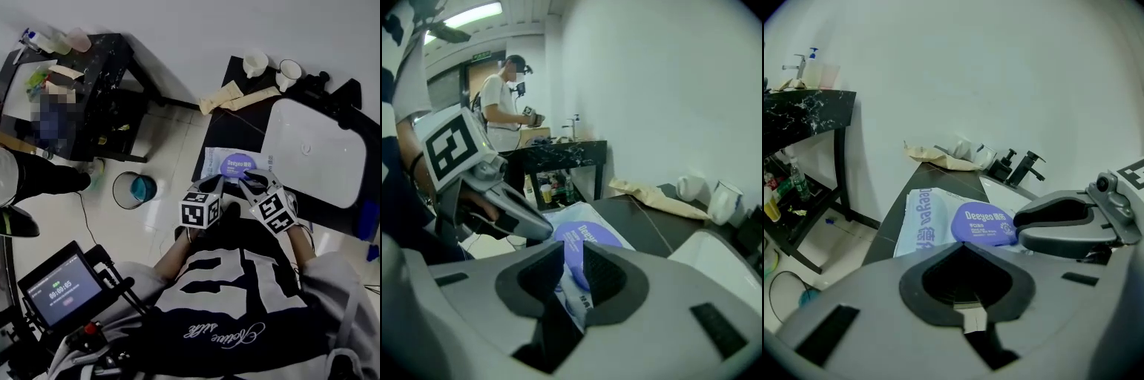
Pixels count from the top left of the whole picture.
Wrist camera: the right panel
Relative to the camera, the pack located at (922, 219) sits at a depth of 11 centimeters.
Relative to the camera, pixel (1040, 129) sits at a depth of 39 centimeters.
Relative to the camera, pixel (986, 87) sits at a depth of 32 centimeters.
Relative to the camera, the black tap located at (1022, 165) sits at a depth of 45 centimeters.
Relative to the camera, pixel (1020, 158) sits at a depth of 48 centimeters.
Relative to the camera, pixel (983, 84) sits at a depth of 32 centimeters.
